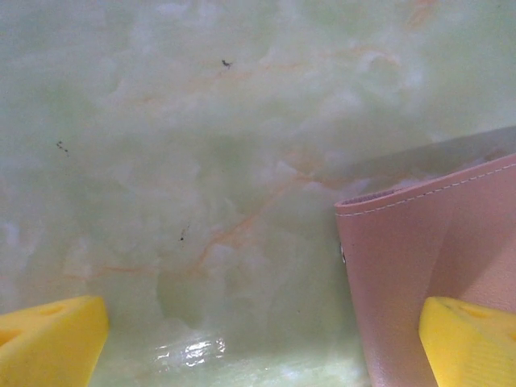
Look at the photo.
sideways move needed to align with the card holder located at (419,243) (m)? right: 0.046 m
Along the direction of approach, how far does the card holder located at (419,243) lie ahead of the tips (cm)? 0.5 cm
